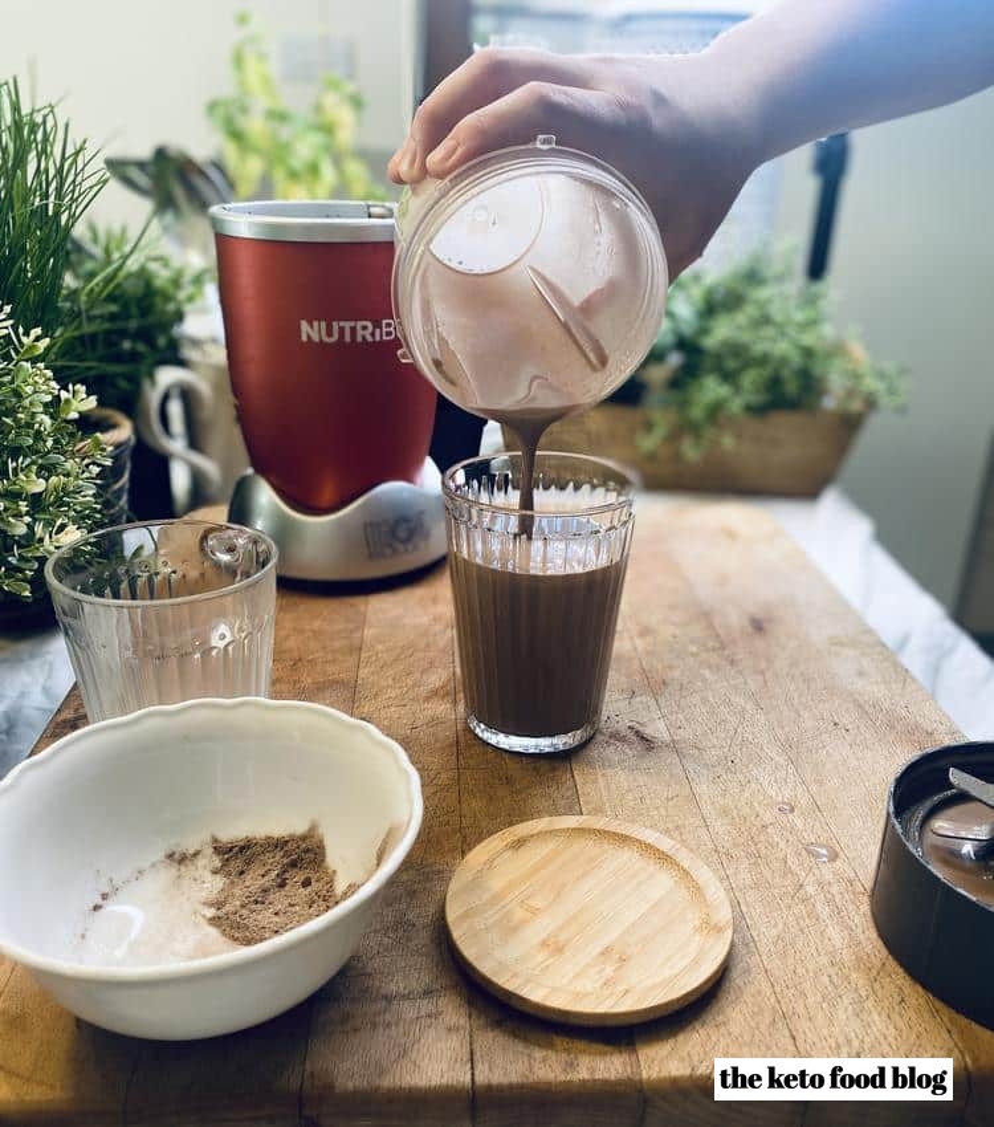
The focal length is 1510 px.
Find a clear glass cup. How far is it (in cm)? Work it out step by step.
Pixel: (536, 593)
Opposite edges: (530, 752), (541, 452)
Size in pixels = √((541 − 530)² + (752 − 452)²) = 300 px
True size ≈ 13.0 cm
Distance from the camera = focal length × true size ÷ size in pixels = 1510 × 13.0 ÷ 300 = 65.4 cm
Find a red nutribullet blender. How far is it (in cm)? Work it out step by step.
Pixel: (326, 391)
Opposite edges: (286, 203), (366, 577)
Size in pixels = √((366 − 286)² + (577 − 203)²) = 382 px
True size ≈ 19.1 cm
Distance from the camera = focal length × true size ÷ size in pixels = 1510 × 19.1 ÷ 382 = 75.5 cm
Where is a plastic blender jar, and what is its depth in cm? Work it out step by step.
Pixel: (528, 280)
Opposite edges: (414, 359), (644, 200)
Size in pixels = √((644 − 414)² + (359 − 200)²) = 280 px
True size ≈ 11.9 cm
Distance from the camera = focal length × true size ÷ size in pixels = 1510 × 11.9 ÷ 280 = 64.2 cm
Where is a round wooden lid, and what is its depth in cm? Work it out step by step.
Pixel: (589, 920)
Opposite edges: (445, 902), (729, 939)
Size in pixels = √((729 − 445)² + (939 − 902)²) = 286 px
True size ≈ 10.6 cm
Distance from the camera = focal length × true size ÷ size in pixels = 1510 × 10.6 ÷ 286 = 56.0 cm
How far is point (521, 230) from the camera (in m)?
0.646
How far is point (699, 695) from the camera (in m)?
0.712
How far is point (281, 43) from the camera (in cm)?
127.9
